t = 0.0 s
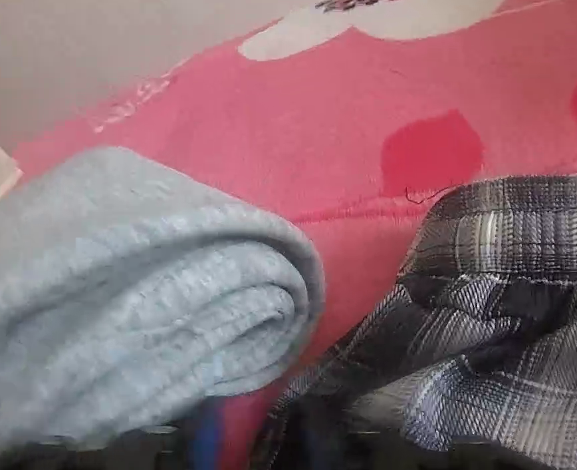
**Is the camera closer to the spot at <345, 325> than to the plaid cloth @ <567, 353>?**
Nope.

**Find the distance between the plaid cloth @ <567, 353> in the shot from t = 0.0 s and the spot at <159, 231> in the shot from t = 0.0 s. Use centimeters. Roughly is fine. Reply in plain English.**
They're about 11 centimeters apart.

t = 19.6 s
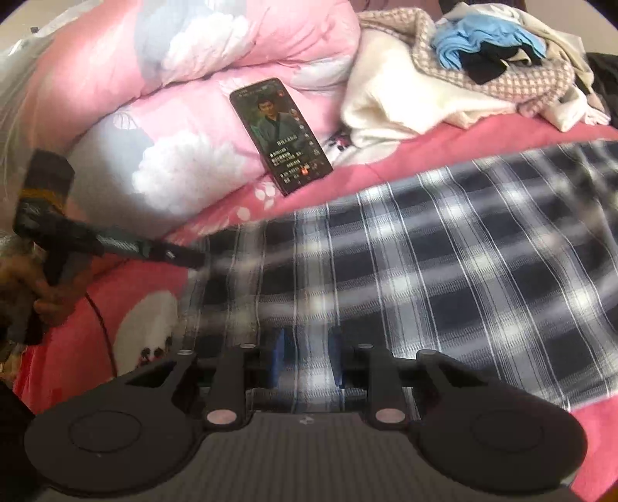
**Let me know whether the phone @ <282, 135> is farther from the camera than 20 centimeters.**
Yep.

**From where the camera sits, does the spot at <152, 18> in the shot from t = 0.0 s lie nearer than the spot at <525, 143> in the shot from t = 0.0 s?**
Nope.

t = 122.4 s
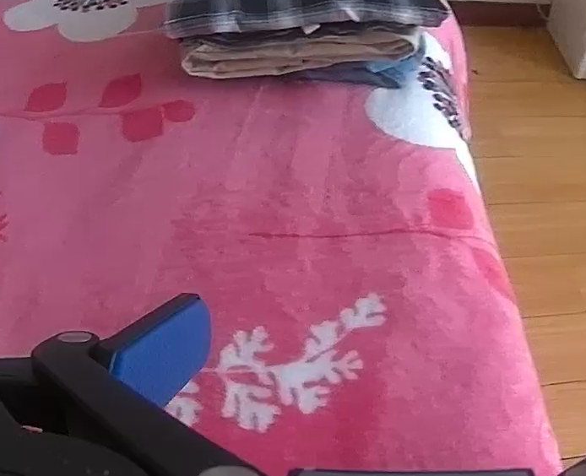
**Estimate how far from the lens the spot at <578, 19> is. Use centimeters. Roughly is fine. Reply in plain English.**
Estimated at 123 centimeters.

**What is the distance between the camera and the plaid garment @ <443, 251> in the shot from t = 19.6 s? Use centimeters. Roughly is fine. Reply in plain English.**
Approximately 20 centimeters.

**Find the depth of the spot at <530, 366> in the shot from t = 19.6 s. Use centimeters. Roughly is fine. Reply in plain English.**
Its depth is about 12 centimeters.

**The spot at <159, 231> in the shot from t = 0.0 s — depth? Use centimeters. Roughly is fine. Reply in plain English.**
About 12 centimeters.

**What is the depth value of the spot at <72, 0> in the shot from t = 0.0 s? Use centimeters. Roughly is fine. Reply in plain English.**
Around 102 centimeters.

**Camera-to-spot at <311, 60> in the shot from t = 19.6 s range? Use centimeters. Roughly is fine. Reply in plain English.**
Roughly 30 centimeters from the viewpoint.

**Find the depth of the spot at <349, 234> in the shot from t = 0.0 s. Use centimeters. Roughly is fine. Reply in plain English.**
Around 19 centimeters.

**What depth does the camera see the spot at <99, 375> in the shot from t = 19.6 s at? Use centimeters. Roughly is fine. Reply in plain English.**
The depth is 22 centimeters.

